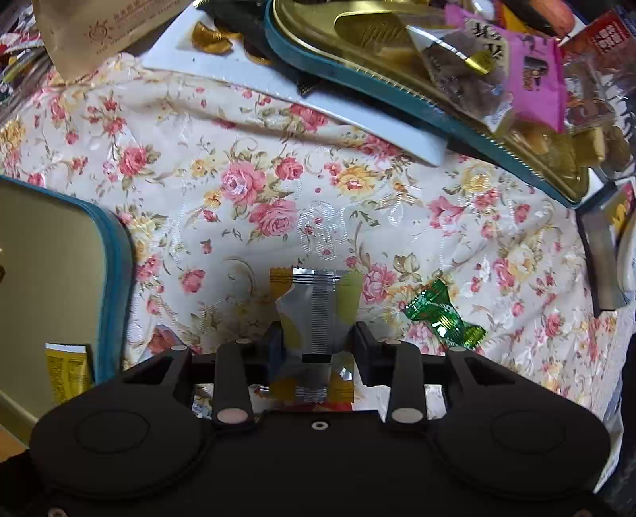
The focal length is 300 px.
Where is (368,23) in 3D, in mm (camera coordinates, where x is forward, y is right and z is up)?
(124, 26, 130)

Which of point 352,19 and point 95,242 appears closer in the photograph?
point 352,19

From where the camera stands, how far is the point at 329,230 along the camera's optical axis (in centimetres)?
17.7

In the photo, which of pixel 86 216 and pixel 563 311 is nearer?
pixel 86 216

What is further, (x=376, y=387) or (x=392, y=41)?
(x=376, y=387)

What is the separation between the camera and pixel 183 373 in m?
0.077

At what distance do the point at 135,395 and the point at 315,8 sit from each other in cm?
18.1

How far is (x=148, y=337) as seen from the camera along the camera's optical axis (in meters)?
0.159

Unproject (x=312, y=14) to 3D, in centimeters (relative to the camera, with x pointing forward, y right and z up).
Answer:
(11.5, -0.5, 12.6)

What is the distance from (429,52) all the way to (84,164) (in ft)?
0.758

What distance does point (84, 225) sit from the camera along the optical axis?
0.496 ft

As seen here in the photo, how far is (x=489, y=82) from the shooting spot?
0.114 metres

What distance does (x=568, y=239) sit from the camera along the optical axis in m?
0.197

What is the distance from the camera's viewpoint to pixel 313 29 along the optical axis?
117 mm

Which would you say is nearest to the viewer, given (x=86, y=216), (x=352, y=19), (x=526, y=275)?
(x=352, y=19)

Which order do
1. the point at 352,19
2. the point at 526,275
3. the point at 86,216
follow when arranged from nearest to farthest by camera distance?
the point at 352,19, the point at 86,216, the point at 526,275

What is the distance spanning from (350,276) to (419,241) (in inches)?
2.76

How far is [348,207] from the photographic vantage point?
0.177 metres

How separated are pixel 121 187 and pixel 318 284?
0.144 m

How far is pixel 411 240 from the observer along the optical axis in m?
0.184

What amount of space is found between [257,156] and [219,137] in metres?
0.029

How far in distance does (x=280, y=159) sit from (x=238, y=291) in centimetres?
8.4

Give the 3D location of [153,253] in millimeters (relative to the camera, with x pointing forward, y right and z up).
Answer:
(162, -103, 4)
